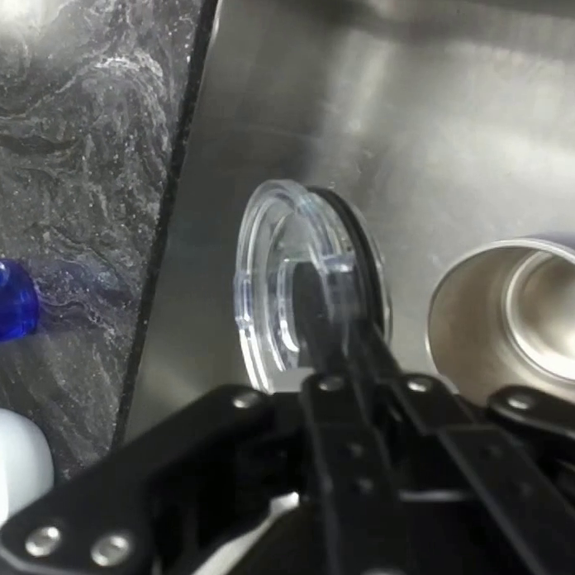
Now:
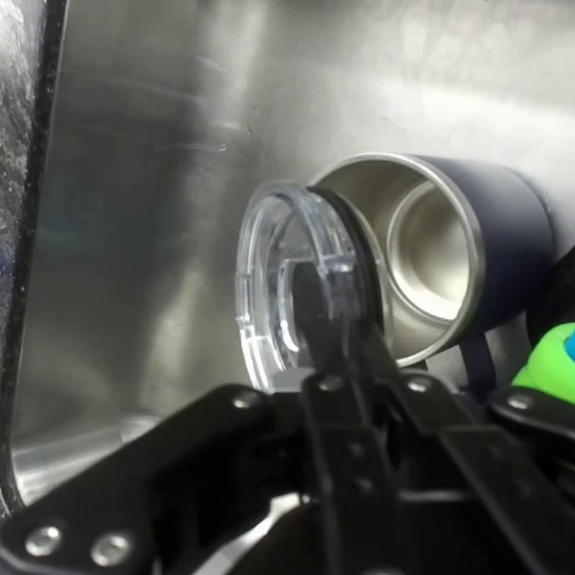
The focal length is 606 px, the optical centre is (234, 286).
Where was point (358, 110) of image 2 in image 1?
[480, 163]
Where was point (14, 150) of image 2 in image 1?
[146, 196]
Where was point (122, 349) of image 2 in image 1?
[223, 370]
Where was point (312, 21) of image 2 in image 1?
[435, 72]
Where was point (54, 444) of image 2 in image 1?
hidden
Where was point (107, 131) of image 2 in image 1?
[230, 175]
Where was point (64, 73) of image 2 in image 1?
[197, 124]
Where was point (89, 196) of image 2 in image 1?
[209, 235]
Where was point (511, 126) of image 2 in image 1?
out of view
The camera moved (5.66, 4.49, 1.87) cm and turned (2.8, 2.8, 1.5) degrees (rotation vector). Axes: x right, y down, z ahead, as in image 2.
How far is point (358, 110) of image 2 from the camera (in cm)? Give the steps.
Same point in image 1: (480, 163)
Lens distortion: small
With the camera's turn undone = (480, 163) rotated by (-2.8, -2.8, -1.5) degrees = (441, 190)
Shift in x = 441 - 358 = 83 px
Pixels from centre = 441 - 234 = 207 px
Depth = (focal length × move right - pixels from centre × move ahead) / shift = (606 × 5.66 - 207 × 1.87) / 83 = (3429.96 - 387.09) / 83 = 3042.87 / 83 = 36.7 cm
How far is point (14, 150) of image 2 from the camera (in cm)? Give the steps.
Same point in image 1: (146, 196)
Lens distortion: small
With the camera's turn undone = (146, 196) rotated by (-2.8, -2.8, -1.5) degrees = (114, 228)
Shift in x = 114 - 14 = 100 px
Pixels from centre = 114 - 234 = -120 px
Depth = (focal length × move right - pixels from centre × move ahead) / shift = (606 × 5.66 - (-120) × 1.87) / 100 = (3429.96 - (-224.4)) / 100 = 3654.36 / 100 = 36.5 cm
